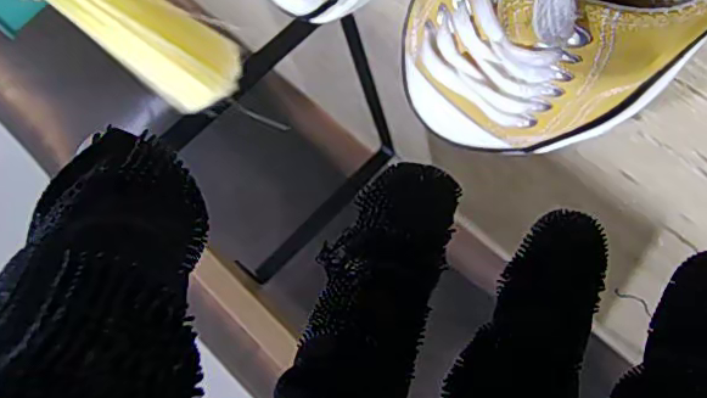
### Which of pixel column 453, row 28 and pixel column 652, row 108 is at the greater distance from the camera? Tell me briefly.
The more distant is pixel column 652, row 108.

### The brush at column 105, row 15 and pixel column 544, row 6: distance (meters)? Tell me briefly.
Looks like 0.159 m.

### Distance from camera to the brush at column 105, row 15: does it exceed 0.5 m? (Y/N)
N.

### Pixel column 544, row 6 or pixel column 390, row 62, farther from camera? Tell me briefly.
I'd go with pixel column 390, row 62.

